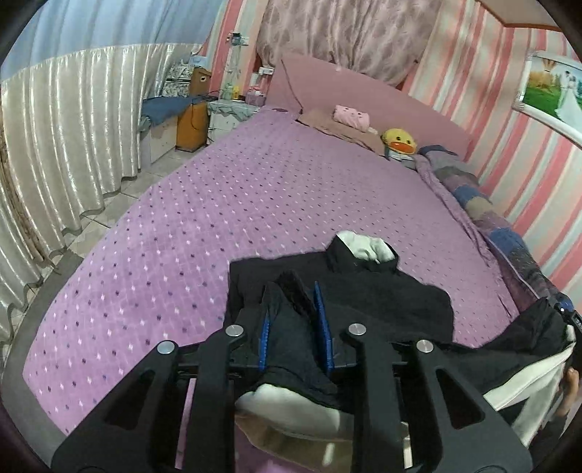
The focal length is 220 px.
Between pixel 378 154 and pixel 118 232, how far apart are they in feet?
5.207

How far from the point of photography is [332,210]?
708mm

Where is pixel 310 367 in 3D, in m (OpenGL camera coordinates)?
(0.008, -0.048, -0.070)

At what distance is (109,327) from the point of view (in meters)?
0.262

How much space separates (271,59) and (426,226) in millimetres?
1823

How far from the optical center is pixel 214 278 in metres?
0.411

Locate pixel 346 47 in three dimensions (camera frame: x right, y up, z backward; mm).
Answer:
(493, 1578, -1396)

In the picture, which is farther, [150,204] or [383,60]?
[383,60]

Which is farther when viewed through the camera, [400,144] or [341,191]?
[400,144]

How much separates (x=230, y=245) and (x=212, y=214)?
0.365 feet

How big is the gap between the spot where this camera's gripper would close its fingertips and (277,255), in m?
0.377

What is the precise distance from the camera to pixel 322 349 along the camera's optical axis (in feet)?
0.235

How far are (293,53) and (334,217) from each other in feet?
5.524

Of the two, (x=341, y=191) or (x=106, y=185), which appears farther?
(x=106, y=185)

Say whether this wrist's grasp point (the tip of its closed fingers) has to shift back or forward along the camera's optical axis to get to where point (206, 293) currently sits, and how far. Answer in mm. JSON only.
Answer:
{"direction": "forward", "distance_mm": 250}

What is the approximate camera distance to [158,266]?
385 millimetres

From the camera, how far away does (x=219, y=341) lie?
0.069 meters

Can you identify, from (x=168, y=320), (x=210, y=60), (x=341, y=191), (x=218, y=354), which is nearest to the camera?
(x=218, y=354)

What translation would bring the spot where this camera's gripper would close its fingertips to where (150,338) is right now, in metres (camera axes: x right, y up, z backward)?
(-0.222, -0.136, -0.151)

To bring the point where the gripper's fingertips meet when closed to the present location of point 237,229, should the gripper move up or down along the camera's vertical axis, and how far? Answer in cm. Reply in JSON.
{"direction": "up", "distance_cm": 4.2}

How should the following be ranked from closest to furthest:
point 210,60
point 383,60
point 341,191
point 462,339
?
point 462,339 < point 341,191 < point 383,60 < point 210,60

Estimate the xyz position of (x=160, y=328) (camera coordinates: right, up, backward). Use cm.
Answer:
(-21.2, -15.8, -30.3)

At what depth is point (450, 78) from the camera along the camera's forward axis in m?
1.317

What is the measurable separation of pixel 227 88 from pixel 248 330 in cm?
225.8

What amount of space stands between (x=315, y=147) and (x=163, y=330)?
1.093 m

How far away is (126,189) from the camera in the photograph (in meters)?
1.237

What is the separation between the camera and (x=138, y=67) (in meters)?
0.844
